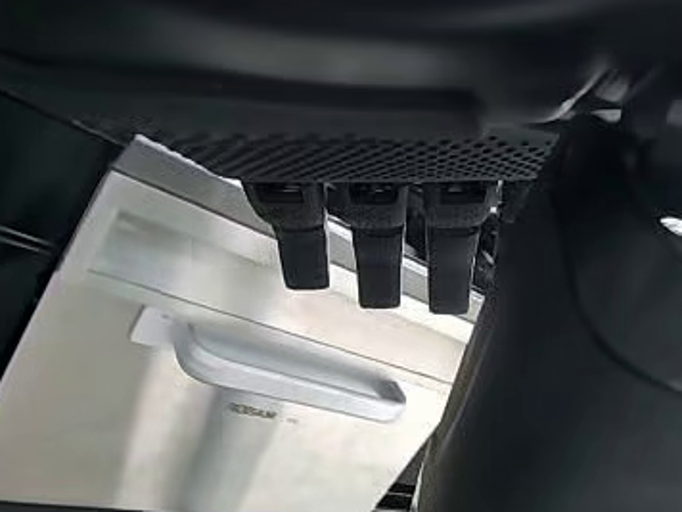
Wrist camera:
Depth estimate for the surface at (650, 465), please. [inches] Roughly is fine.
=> 2 in.
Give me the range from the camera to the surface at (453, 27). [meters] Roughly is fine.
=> 0.05 m.
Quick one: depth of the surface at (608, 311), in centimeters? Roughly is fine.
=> 6 cm.
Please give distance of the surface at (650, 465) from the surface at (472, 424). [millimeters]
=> 22 mm.
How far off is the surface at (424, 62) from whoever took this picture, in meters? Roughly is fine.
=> 0.06 m.
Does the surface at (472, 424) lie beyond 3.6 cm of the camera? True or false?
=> True.
